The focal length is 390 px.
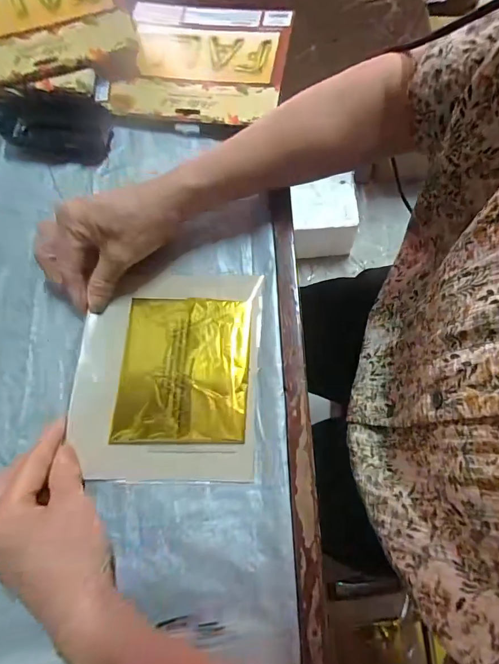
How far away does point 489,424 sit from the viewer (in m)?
0.209

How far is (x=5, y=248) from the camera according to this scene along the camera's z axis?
43.4 centimetres

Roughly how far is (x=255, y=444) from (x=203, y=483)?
5.6 cm

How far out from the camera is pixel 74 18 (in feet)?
1.489

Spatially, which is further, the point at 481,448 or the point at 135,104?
the point at 135,104

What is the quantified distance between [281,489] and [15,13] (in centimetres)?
56.0

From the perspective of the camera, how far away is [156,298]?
0.404m

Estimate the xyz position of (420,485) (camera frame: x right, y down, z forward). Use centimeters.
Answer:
(13.4, 11.9, 28.2)

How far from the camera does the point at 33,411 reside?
1.275 ft

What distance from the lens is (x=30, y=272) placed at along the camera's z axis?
0.421 meters

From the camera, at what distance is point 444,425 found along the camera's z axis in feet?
0.807

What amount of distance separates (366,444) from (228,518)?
0.142 meters

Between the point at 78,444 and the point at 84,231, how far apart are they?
18.3 centimetres

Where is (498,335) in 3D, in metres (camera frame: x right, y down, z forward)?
(0.150, 0.003, 0.215)

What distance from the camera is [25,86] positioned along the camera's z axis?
1.489ft

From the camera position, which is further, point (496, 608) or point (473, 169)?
point (473, 169)

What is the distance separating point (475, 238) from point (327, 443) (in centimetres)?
41.9

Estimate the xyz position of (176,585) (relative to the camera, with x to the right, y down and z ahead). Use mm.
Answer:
(-55, 208, 327)

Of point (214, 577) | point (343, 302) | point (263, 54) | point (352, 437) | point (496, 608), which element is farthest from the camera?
point (343, 302)

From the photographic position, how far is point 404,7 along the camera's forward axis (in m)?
0.743

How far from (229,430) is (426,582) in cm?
19.0

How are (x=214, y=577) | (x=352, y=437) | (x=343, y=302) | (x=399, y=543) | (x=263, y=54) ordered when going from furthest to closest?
(x=343, y=302)
(x=263, y=54)
(x=352, y=437)
(x=214, y=577)
(x=399, y=543)

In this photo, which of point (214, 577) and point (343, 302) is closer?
point (214, 577)
